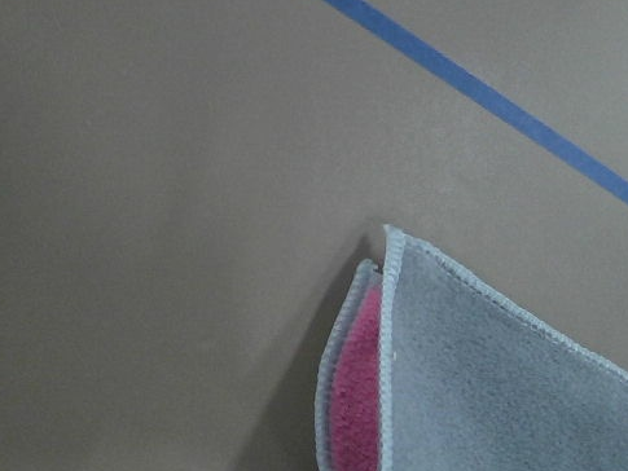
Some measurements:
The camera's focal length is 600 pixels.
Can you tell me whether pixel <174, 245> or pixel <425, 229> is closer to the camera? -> pixel <174, 245>
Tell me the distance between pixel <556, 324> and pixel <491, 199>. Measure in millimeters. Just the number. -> 59
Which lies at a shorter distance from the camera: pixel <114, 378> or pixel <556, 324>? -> pixel <114, 378>
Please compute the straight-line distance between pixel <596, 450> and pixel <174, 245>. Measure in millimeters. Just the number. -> 187
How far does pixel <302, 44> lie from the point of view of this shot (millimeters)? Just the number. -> 226
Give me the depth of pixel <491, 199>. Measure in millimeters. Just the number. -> 247
